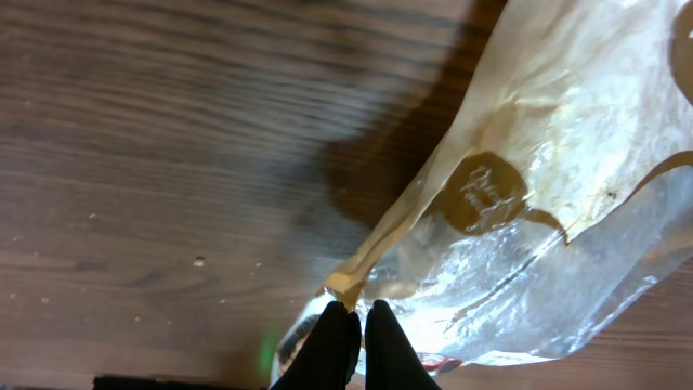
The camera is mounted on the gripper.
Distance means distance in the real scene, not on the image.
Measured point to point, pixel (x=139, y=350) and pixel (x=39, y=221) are 162mm apart.
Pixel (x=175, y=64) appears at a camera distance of 106mm.
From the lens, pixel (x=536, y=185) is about 118mm away.
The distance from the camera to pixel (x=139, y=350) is 280mm.
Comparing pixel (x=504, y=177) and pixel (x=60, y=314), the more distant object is pixel (x=60, y=314).
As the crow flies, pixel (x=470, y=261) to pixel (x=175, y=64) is 124mm.
